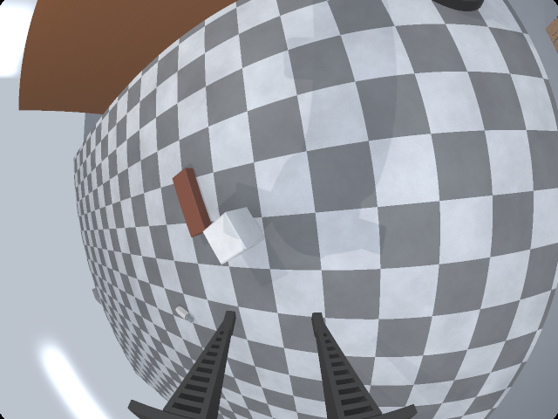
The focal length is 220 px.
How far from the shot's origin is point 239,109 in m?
0.207

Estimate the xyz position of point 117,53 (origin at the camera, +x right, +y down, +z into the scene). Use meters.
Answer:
(-0.464, -0.447, 0.375)

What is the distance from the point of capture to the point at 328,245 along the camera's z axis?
0.187m

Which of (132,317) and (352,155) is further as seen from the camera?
(132,317)

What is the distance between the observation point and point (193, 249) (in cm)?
26.4

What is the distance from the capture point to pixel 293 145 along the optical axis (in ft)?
0.617

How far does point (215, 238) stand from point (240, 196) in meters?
0.052

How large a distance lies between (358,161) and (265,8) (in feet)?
0.700

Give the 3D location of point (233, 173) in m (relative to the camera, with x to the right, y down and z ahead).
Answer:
(-0.048, -0.038, 0.220)

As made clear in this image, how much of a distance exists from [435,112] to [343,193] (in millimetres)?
109

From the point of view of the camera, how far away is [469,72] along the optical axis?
10.6 cm

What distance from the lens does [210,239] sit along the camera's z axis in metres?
0.197

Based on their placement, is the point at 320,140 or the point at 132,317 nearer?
the point at 320,140

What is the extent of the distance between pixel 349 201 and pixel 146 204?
30.5cm

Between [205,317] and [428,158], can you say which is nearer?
[428,158]

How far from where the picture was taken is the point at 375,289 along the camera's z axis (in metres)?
0.173

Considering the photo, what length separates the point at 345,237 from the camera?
180mm
